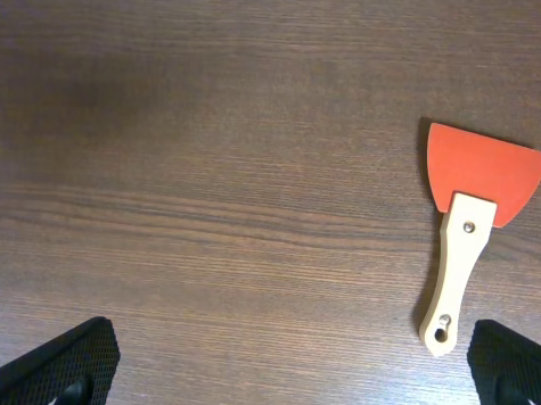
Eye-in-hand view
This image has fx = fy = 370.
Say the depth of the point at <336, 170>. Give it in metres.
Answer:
Close to 0.320 metres.
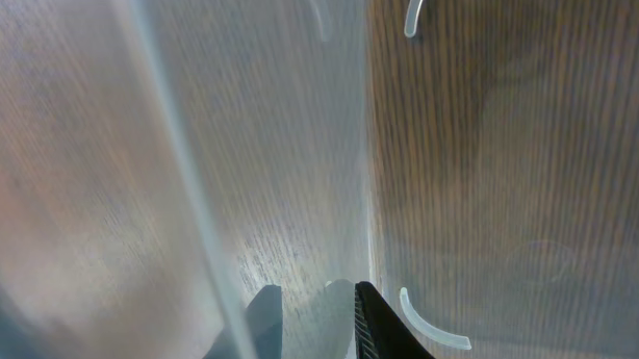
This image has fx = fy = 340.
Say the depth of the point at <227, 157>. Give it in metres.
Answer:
Close to 0.120 metres.
